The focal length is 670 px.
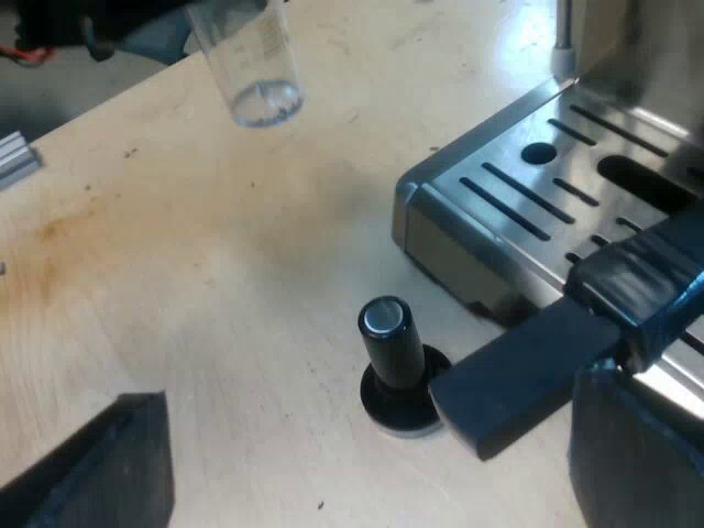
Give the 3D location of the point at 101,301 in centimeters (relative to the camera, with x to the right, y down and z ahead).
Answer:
(-17.5, 1.7, 45.4)

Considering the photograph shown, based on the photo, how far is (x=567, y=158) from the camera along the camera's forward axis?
0.35m

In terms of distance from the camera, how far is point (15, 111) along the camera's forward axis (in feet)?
7.55

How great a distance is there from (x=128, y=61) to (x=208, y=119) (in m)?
2.00

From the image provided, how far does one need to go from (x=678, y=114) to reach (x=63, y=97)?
2326 millimetres

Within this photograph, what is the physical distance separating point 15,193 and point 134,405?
0.54 metres

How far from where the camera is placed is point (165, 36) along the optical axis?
1210 mm

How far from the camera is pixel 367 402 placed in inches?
13.46

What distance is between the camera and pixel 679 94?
0.34m

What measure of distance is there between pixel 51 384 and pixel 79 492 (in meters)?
0.38

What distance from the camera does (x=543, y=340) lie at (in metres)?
0.17

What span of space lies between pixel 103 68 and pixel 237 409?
2289 mm

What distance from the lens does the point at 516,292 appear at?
31.8cm

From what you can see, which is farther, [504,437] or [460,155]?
[460,155]

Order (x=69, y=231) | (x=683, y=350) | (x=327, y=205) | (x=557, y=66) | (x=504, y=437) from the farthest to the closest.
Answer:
(x=69, y=231) → (x=327, y=205) → (x=557, y=66) → (x=683, y=350) → (x=504, y=437)

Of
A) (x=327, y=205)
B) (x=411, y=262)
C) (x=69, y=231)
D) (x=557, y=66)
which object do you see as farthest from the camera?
(x=69, y=231)

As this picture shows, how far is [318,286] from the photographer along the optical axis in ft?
1.36

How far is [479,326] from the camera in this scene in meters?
0.37

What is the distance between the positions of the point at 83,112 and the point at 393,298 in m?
2.16

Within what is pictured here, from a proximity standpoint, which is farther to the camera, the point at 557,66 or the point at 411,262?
the point at 411,262

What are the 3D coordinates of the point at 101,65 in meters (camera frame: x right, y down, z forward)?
(-0.909, -0.738, 2.369)

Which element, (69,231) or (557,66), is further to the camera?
(69,231)

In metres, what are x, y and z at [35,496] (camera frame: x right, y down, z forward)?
(-0.035, 0.024, 0.073)
